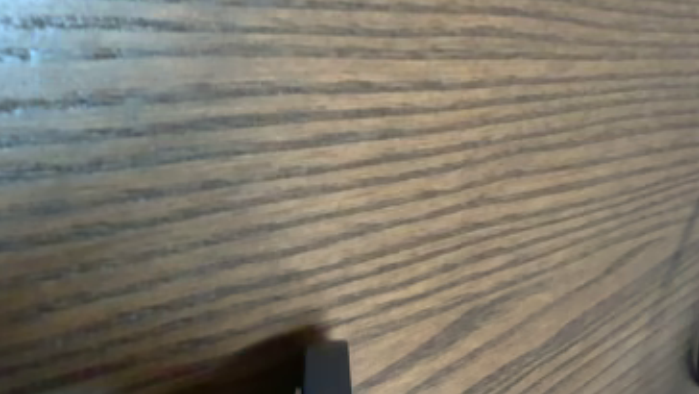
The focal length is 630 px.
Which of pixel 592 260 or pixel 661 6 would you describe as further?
pixel 592 260

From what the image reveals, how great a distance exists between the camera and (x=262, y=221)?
9.7 cm

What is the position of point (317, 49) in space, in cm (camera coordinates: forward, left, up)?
(9.4, 0.5, 2.2)

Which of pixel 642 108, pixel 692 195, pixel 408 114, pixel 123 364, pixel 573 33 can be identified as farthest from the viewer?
pixel 692 195

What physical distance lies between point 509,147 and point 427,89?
0.030 m

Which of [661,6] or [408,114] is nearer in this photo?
[408,114]

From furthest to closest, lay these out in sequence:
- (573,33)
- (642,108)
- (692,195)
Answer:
(692,195), (642,108), (573,33)

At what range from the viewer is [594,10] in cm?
13.4

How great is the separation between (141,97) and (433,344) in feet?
0.287

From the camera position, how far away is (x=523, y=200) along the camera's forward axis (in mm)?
142

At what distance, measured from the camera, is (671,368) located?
25.7cm

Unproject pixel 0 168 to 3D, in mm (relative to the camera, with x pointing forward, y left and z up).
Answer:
(71, 40, 3)

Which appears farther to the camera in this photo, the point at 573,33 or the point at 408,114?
the point at 573,33

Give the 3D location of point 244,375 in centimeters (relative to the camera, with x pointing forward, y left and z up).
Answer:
(10.6, 1.8, -3.1)

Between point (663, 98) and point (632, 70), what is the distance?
2.2 centimetres

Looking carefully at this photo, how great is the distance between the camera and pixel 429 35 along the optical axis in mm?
107

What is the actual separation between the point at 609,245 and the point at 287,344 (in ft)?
0.360

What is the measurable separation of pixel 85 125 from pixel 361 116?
44mm

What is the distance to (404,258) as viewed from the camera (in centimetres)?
12.2

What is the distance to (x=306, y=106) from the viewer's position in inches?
3.76

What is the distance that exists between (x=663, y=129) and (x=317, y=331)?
118 millimetres

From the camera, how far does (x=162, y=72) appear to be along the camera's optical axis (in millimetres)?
80

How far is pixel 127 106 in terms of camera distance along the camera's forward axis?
7.8 cm
